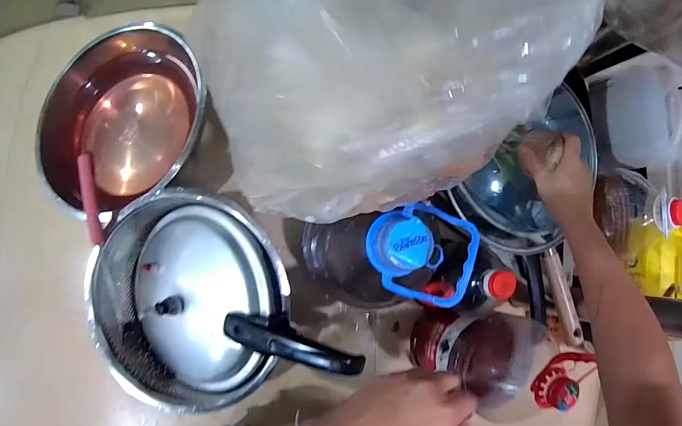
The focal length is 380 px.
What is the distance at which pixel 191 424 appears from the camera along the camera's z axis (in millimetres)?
579

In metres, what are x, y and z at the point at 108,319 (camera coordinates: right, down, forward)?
(-0.359, 0.139, 0.476)

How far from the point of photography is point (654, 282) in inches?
19.84

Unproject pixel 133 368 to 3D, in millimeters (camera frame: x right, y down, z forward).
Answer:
(-335, 218, 488)

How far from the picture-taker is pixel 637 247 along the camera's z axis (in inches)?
20.27

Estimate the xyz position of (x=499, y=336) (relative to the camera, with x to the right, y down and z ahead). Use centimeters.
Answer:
(22.4, 17.6, 48.9)

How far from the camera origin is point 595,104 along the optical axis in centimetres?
65.2

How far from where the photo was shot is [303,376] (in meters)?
0.605

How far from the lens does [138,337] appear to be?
0.539m

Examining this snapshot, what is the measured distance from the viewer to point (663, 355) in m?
0.213

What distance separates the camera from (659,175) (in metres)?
0.593

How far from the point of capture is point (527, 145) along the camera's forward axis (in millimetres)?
419
